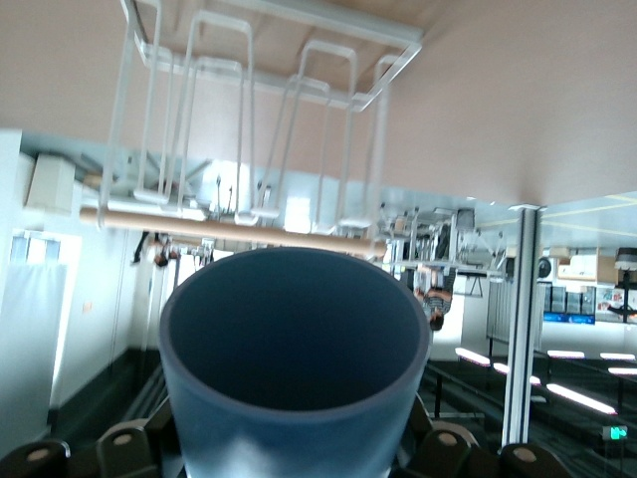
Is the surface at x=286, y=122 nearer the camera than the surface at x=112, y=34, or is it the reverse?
The surface at x=112, y=34.
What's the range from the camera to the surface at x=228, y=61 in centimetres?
36.3cm.
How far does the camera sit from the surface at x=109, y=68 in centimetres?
40.5cm.
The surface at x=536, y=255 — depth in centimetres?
93.0cm.
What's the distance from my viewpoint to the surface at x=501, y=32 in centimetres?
28.9cm.
